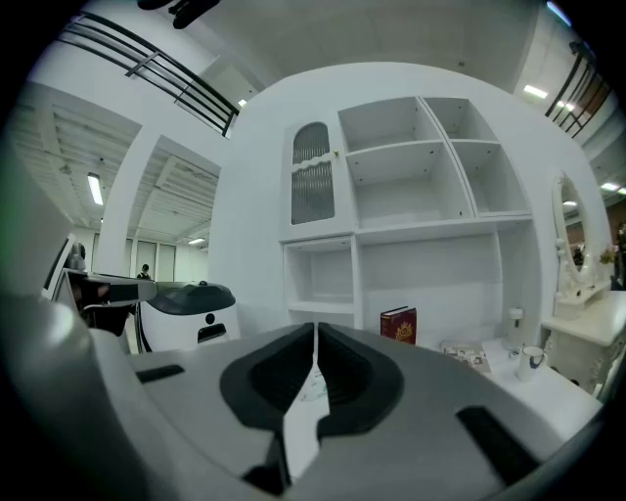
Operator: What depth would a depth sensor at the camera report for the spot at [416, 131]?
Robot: 58.4 centimeters
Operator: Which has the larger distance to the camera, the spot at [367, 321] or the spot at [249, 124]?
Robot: the spot at [249, 124]
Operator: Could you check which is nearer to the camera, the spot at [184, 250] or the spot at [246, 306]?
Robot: the spot at [246, 306]
